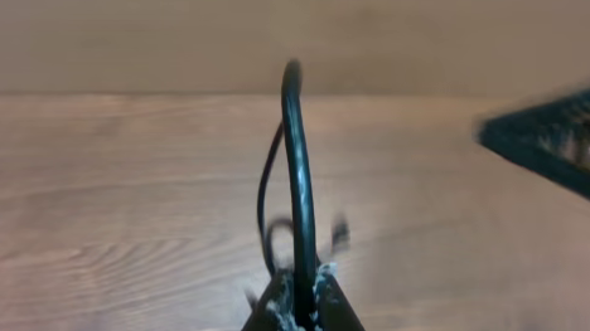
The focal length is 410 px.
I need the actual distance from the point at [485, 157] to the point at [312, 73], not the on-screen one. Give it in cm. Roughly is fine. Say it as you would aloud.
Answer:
Thirty-five centimetres.
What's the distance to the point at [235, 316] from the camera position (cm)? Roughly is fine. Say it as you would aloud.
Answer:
Fifty-three centimetres.
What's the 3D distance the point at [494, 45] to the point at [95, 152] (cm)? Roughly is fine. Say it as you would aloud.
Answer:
Sixty-eight centimetres.
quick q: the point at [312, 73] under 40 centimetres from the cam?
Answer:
Nope.
